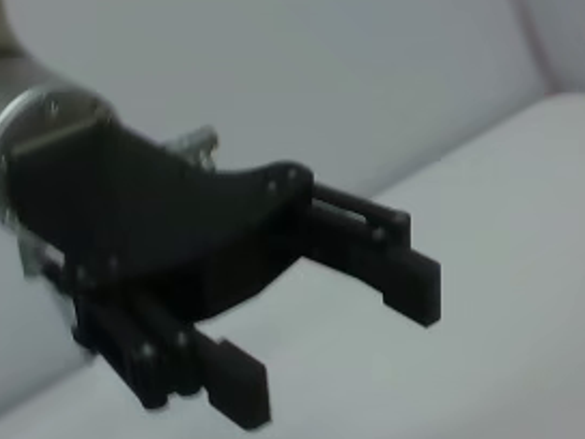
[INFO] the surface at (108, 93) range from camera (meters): 0.896
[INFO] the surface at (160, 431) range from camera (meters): 0.766
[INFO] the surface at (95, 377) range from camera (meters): 0.884
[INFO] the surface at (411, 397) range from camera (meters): 0.673
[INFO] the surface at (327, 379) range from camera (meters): 0.729
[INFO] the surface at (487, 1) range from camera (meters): 0.987
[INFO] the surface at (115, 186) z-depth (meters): 0.409
